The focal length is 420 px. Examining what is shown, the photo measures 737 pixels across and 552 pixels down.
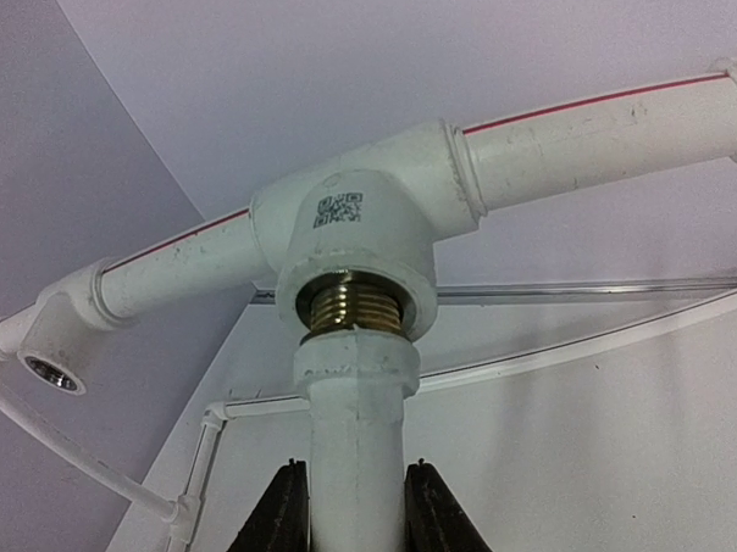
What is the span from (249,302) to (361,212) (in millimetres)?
815

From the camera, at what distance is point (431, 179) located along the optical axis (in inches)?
4.04

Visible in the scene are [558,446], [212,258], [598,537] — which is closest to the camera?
[212,258]

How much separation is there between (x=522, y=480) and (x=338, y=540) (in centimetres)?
39.7

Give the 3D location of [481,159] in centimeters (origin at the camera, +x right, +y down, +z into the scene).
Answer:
(3.0, -3.0, 10.5)

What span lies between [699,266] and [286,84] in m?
0.596

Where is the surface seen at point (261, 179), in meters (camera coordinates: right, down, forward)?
(-0.168, -0.152, 0.638)

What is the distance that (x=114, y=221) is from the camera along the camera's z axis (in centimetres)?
61.8

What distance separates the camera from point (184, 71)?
521 millimetres

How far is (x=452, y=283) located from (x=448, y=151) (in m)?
0.565

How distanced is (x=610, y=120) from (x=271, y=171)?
57.7 cm

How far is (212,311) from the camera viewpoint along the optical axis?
796 mm

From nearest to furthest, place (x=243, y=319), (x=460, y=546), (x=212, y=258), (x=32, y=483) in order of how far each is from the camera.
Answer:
(x=460, y=546) → (x=212, y=258) → (x=32, y=483) → (x=243, y=319)

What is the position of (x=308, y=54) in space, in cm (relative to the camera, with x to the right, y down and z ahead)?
(-7.0, -26.3, 44.8)

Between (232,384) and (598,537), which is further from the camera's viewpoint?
(232,384)

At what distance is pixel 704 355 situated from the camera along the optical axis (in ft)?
1.242

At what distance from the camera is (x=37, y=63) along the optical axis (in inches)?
18.28

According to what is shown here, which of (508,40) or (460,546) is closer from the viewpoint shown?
(460,546)

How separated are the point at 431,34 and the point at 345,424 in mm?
420

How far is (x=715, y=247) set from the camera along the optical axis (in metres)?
0.415

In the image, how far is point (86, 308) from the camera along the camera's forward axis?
156 millimetres

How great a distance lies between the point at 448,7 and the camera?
356mm

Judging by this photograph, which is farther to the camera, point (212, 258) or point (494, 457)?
point (494, 457)
